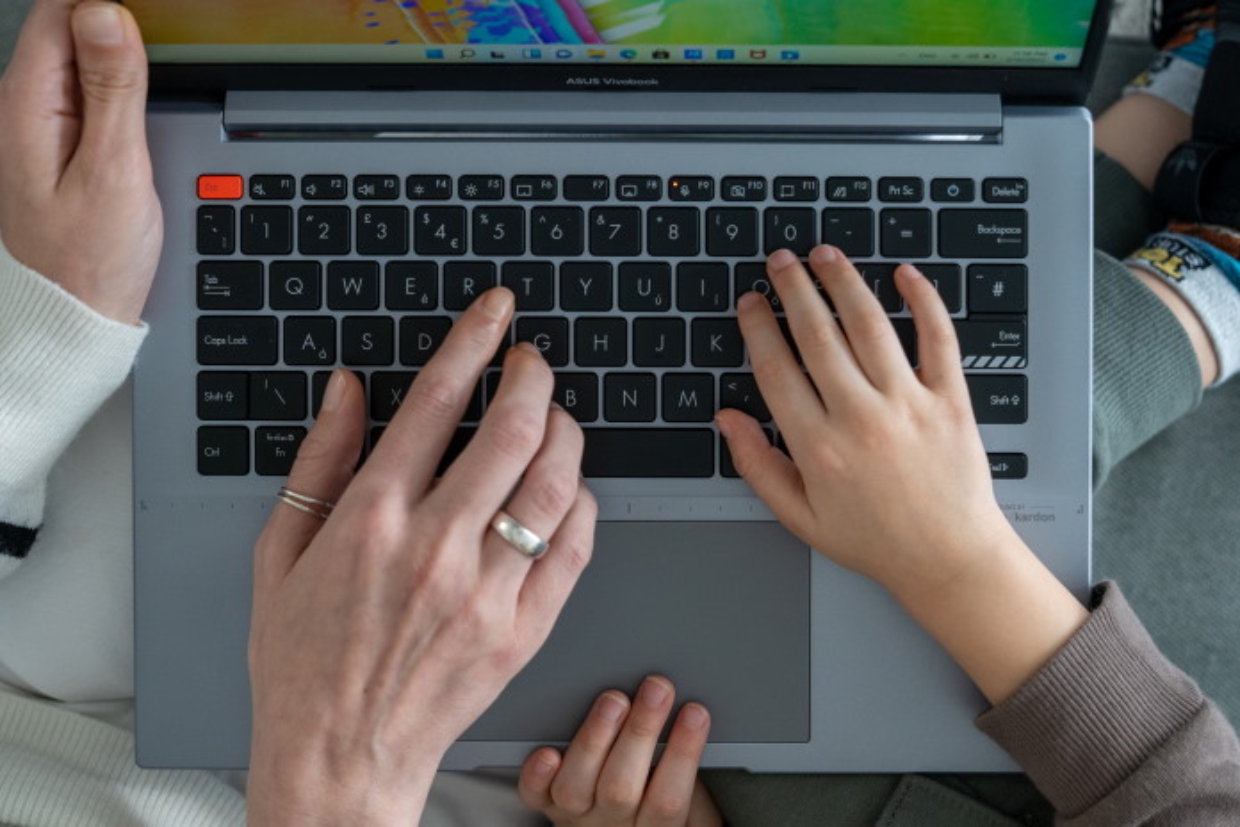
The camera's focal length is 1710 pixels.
<question>From this vantage point, how far off is the laptop hinge? Roughly is fine.</question>
<answer>Somewhere near 0.57 m.</answer>
<question>How far off is the ribbed cuff at (1094, 708) from whoever took this picture? Roughly is fine.</question>
<answer>About 0.56 m from the camera.</answer>
<question>Let me know the depth of the laptop keyboard. Roughly is fine.</question>
<answer>Roughly 0.57 m.</answer>
<question>what is distance of the function key row to the camera
Roughly is fine.</question>
<answer>It's roughly 0.57 m from the lens.</answer>
<question>how far between the ribbed cuff at (1094, 708) and the laptop hinge at (620, 118)
Roughly is fine.</question>
<answer>About 0.25 m.</answer>
